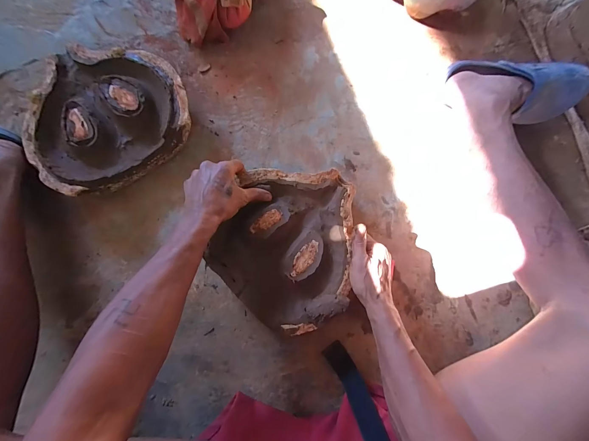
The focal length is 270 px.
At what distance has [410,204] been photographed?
2.580 ft

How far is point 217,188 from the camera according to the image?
0.393m

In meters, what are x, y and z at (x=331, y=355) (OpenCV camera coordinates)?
(0.068, 0.249, 0.491)

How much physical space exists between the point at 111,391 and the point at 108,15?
66.9cm

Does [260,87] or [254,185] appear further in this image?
[260,87]

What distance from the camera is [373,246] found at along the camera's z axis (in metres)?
0.436

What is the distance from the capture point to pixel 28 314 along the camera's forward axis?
1.237ft

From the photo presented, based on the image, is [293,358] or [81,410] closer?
[81,410]

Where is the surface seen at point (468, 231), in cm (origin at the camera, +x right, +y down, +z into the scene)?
(44.5, 2.8, 68.3)

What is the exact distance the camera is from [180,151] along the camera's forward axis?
20.03 inches

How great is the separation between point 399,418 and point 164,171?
0.536 meters

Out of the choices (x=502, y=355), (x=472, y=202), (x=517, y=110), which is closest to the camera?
(x=502, y=355)

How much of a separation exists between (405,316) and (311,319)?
0.197 metres

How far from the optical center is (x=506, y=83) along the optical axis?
0.459m

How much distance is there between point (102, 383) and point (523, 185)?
1.907ft

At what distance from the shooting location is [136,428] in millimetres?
449

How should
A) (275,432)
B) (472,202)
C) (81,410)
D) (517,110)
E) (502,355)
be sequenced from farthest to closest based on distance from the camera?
(472,202), (517,110), (275,432), (502,355), (81,410)

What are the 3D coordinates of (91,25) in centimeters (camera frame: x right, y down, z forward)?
(-40.2, -38.6, 52.7)

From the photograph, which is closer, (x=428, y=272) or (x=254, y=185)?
(x=254, y=185)

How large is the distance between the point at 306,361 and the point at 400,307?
0.203 meters

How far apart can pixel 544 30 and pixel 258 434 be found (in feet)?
3.211

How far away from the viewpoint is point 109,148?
0.460m

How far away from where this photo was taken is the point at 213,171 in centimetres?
40.0
